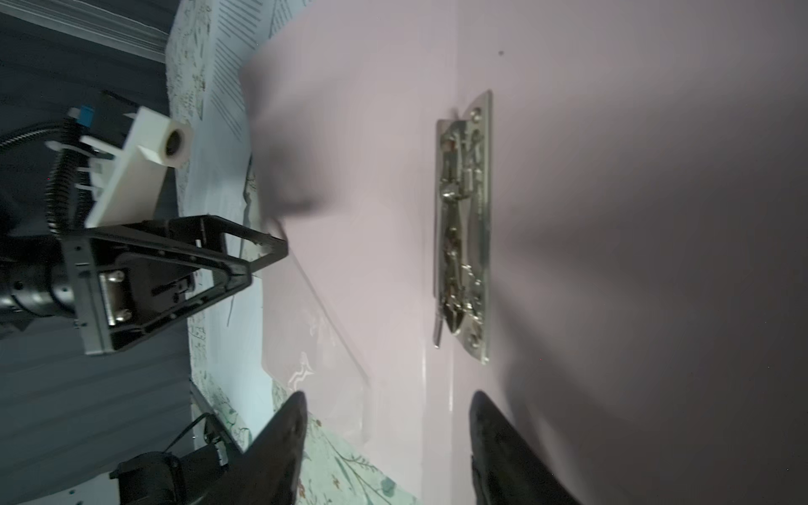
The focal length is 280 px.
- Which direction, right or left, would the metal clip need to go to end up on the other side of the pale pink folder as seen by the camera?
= right
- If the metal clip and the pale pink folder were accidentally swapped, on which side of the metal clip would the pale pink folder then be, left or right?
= left
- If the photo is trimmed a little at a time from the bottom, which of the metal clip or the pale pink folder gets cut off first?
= the pale pink folder
